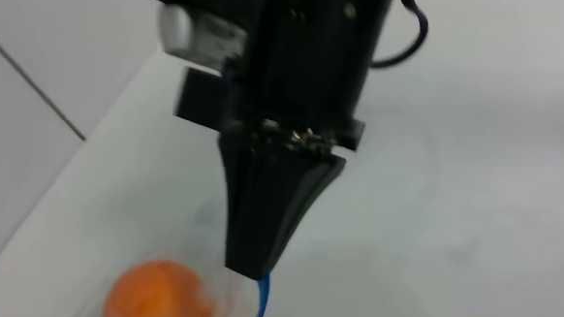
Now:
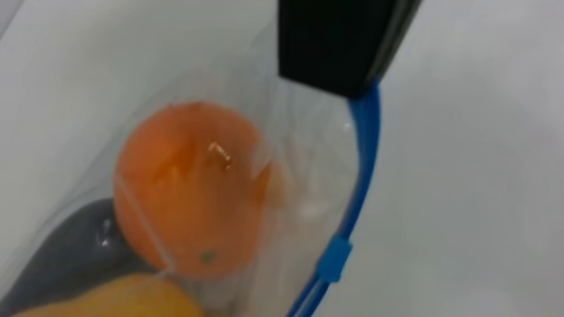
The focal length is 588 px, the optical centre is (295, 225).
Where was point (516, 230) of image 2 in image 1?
out of view
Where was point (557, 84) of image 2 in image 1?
[408, 283]
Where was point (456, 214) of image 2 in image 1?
out of view
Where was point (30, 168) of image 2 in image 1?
[73, 308]
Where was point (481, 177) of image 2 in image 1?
out of view
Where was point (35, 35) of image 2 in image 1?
[82, 212]
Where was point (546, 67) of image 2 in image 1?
[403, 272]
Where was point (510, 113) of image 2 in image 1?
[382, 298]
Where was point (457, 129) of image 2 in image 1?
[353, 304]
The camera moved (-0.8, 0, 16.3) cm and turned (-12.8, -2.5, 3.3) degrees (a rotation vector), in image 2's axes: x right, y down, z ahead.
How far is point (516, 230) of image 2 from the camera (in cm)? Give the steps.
Same point in image 1: out of view, so can't triangulate
Estimated depth ≈ 21.7 cm
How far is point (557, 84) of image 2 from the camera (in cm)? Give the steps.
Same point in image 1: (408, 283)
Lens distortion: small
With the camera's turn undone = (408, 283) rotated by (12.8, 2.5, -3.3) degrees = (435, 144)
Shift in x = 435 − 557 = -122 px
Pixels from centre = 435 − 295 = 140 px
Depth = (focal length × move right − pixels from centre × move ahead) / shift = (588 × (-0.8) − 140 × 16.3) / (-122) = (-470.4 − 2282) / (-122) = -2752.4 / (-122) = 22.6 cm
